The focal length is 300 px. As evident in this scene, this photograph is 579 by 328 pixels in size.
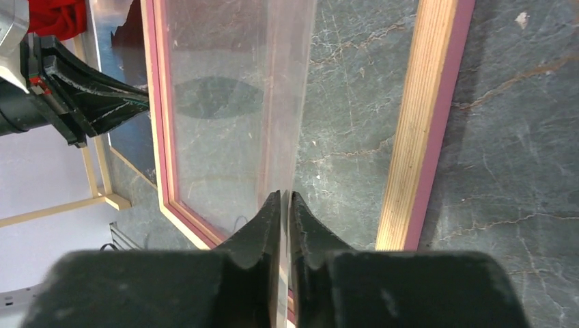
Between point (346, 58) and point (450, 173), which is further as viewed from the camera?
point (346, 58)

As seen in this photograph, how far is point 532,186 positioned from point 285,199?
0.103 metres

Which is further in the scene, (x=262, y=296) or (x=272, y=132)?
(x=272, y=132)

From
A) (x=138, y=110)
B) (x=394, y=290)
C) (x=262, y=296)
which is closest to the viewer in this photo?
(x=394, y=290)

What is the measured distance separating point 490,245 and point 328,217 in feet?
0.317

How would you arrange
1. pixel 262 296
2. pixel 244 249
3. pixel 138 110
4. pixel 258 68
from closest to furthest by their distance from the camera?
pixel 262 296
pixel 244 249
pixel 258 68
pixel 138 110

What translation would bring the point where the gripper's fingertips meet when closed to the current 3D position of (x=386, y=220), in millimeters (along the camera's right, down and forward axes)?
(57, 14, 16)

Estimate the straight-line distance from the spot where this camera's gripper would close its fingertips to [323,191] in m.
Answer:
0.061

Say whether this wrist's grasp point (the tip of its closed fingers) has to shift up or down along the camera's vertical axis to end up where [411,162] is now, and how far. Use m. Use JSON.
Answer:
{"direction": "up", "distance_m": 0.018}

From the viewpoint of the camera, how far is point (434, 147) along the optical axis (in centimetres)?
14.2

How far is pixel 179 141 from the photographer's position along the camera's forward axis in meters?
0.367

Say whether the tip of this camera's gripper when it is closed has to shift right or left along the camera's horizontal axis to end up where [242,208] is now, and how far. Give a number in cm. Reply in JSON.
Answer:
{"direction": "left", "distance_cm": 4.3}

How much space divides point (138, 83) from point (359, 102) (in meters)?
0.378

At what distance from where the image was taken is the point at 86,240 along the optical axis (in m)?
0.782

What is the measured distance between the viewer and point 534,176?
0.120 metres

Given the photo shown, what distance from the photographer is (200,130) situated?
1.049ft

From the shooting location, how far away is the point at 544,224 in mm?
120

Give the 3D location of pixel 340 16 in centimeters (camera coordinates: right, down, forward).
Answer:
(3.0, -8.6, 17.0)

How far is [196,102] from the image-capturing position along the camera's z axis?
0.315 metres

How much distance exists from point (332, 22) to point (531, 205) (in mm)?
136

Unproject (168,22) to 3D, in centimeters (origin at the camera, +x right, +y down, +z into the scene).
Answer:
(-13.2, -15.9, 32.6)

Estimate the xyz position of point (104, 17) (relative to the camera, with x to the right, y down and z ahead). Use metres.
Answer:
(-0.306, -0.246, 0.488)

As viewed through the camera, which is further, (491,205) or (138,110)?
(138,110)

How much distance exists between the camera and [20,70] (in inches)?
10.08

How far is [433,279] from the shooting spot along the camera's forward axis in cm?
3.1

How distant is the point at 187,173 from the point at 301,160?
7.99 inches

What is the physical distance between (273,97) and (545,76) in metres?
0.158
